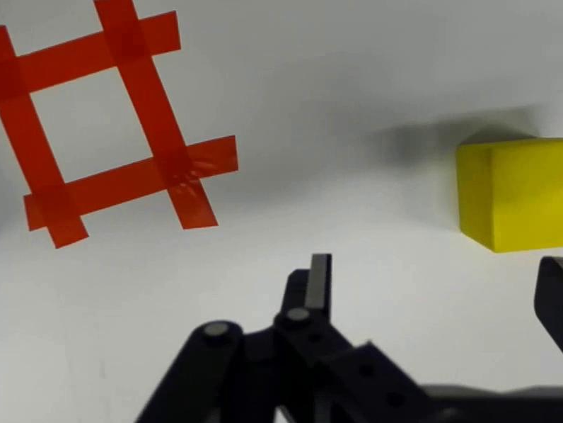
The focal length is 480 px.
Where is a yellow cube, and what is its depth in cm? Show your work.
Pixel: (525, 178)
Edges: (523, 138), (530, 249)
Apparent span = sqrt((530 - 523)^2 + (249 - 138)^2) = 111 px
Physical span ≈ 5.1 cm
Distance from the camera = focal length * physical span / apparent span = 480 * 5.1 / 111 = 22.1 cm
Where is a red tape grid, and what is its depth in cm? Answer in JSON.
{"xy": [123, 47], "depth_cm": 24.5}
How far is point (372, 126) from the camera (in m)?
0.26
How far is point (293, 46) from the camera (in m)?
0.25
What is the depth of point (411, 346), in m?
0.28
